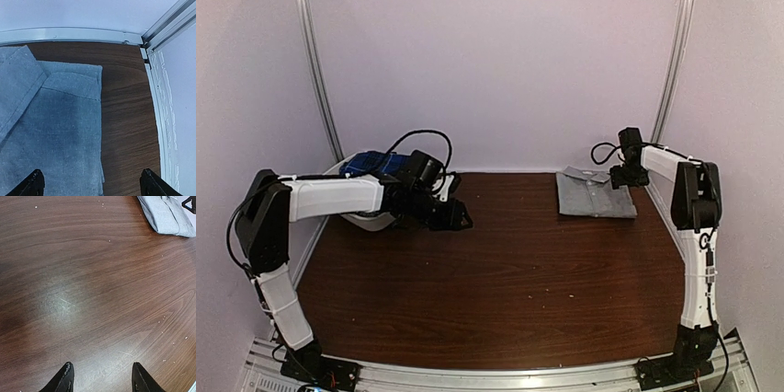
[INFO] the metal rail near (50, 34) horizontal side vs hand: left
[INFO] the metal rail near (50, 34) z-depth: 18 centimeters
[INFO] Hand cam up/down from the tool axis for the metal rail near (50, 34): up
